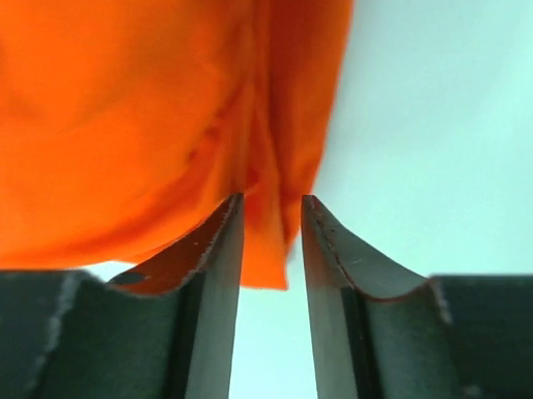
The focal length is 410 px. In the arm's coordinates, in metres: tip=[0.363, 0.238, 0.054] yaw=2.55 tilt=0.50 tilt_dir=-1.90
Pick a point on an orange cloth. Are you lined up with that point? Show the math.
Orange cloth: pixel (140, 57)
Spot straight below the gripper: (277, 184)
Offset right in the picture ≈ -0.045 m
Offset up in the picture ≈ 0.051 m
Picture right, in the arm's axes = (cos(yaw), sin(yaw)) = (cos(2.55), sin(2.55)) = (-0.830, 0.558)
Picture up, in the arm's axes = (-sin(yaw), cos(yaw)) = (-0.558, -0.830)
Move = offset right · picture right + offset up · picture up = -0.045 · (-0.830, 0.558) + 0.051 · (-0.558, -0.830) = (0.009, -0.067) m
New position = tip + move = (0.363, 0.238) + (0.009, -0.067) = (0.372, 0.171) m
Distance to move = √(0.009² + (-0.067)²) = 0.068 m
Lined up (within 0.02 m)? 0.068 ≥ 0.02, so no
